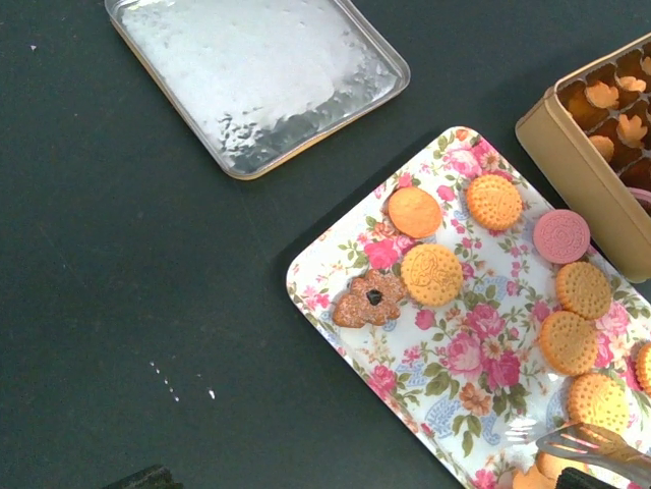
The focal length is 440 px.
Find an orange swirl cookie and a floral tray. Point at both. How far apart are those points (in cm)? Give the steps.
Orange swirl cookie: pixel (494, 201), depth ≈ 35.7 cm
Floral tray: pixel (449, 364), depth ≈ 31.5 cm
Offset in the image plane ≈ 12.8 cm
Depth offset = 35.7 - 31.5 = 4.2 cm
Distance = √(offset in the image plane² + depth offset²) = √(12.8² + 4.2²) = 13.5 cm
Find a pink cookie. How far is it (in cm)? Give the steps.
Position in the image: (559, 234)
Opposite edges: (533, 236), (590, 236)
Size in pixels = 590 - 533 = 57 px
Real size ≈ 4.7 cm
Distance = focal length × real size / size in pixels = 440 × 4.7 / 57 = 36.3 cm
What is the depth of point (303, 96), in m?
0.357
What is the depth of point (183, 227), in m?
0.304
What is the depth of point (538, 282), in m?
0.355
